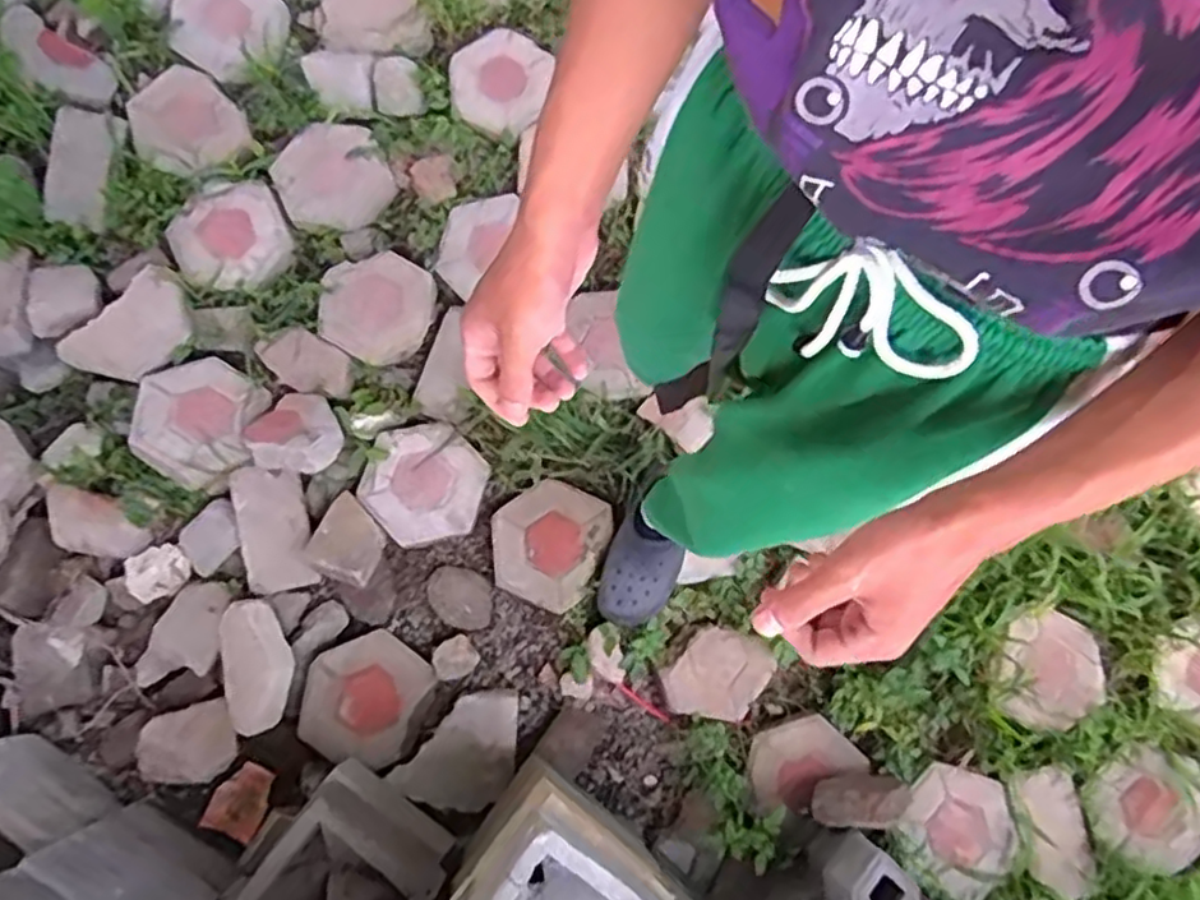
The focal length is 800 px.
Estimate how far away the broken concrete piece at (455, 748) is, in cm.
126.2
